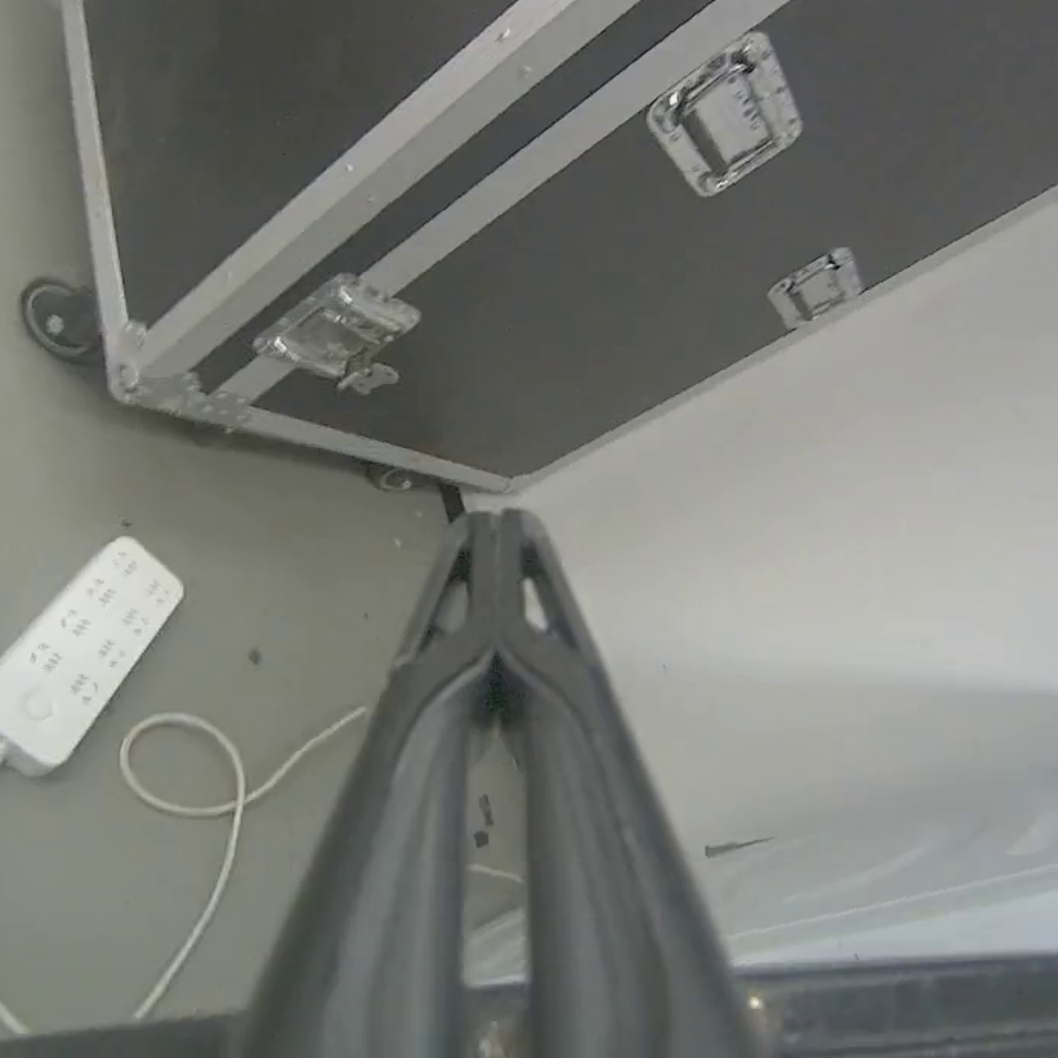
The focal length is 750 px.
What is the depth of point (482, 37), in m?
0.62
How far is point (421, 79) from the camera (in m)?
0.65
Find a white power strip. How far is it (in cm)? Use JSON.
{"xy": [31, 710], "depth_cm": 64.2}
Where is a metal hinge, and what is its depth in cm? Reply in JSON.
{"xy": [346, 323], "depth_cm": 77.3}
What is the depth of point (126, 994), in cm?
61.5
